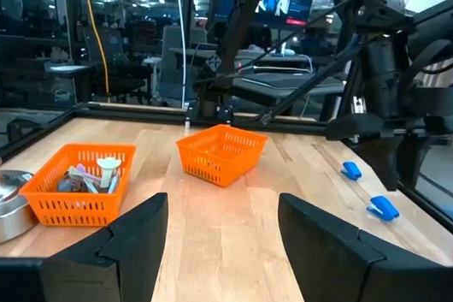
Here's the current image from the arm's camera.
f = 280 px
Question: How much farther forward along the gripper's pointing direction is the orange basket at (63, 209) than the fingertips (mm)? Just the number.
Answer: 191

Question: Tell me if the orange basket at (63, 209) is further right than the fingers. Return a boolean.
Answer: false

